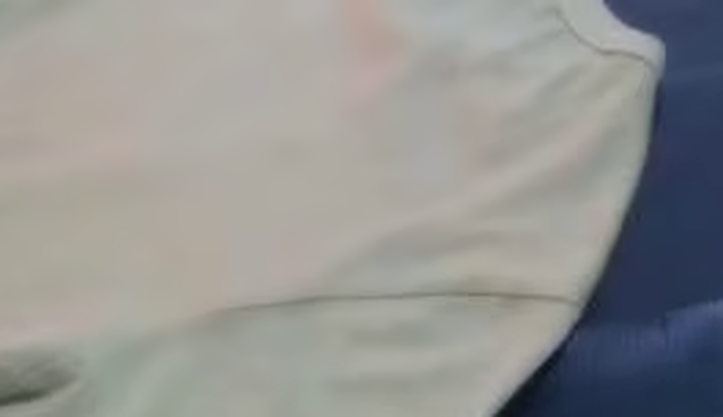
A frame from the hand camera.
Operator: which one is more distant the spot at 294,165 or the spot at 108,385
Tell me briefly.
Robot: Farther: the spot at 294,165
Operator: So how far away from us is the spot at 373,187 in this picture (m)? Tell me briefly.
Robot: Around 0.345 m.
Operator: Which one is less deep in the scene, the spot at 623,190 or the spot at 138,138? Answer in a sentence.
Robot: The spot at 623,190 is nearer.
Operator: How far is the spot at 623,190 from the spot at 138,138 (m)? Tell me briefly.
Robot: Close to 0.207 m.
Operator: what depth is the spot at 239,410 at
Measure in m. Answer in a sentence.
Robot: The spot at 239,410 sits about 0.281 m away.
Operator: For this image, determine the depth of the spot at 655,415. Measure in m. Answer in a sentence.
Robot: I'd estimate 0.255 m.
